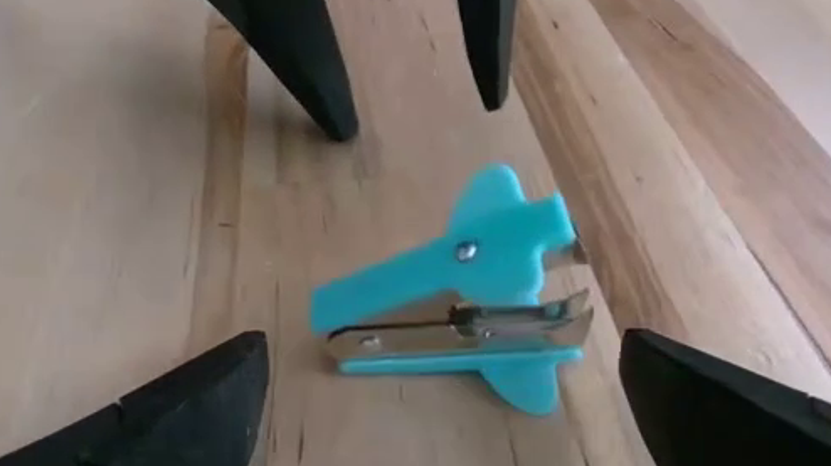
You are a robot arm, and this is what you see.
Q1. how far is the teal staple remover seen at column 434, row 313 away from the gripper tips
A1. 0.9 cm

